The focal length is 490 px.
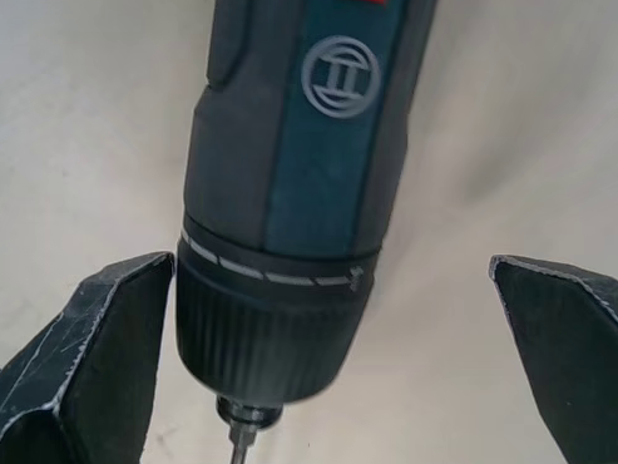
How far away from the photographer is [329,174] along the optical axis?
7.7 cm

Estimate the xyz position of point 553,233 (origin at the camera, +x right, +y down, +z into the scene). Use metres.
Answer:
(0.058, 0.000, 0.116)

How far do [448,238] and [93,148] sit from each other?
0.282 ft

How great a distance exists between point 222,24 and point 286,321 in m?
0.050

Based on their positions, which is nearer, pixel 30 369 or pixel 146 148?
pixel 30 369

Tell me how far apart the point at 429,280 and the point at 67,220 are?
0.090 meters

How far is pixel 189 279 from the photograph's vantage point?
3.54 inches

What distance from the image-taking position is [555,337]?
0.083 metres

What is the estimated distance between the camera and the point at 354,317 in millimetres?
92

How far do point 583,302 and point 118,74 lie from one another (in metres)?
0.099

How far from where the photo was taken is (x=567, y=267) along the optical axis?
86mm

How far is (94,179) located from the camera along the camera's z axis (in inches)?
4.55

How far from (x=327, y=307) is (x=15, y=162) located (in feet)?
0.278

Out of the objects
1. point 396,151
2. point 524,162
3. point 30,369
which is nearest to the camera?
point 30,369

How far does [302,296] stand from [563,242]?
0.231ft

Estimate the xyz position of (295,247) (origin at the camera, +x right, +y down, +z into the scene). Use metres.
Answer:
(-0.002, 0.003, 0.081)

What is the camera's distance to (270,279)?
8.2 centimetres

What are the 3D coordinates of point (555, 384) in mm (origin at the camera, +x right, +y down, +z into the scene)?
(42, 26, 84)

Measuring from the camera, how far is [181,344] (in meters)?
0.098

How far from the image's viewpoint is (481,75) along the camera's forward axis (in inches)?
4.04

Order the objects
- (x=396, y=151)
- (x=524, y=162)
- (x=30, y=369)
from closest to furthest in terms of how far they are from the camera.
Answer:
(x=30, y=369) < (x=396, y=151) < (x=524, y=162)

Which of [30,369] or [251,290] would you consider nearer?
[30,369]

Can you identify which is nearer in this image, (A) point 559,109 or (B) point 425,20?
(B) point 425,20
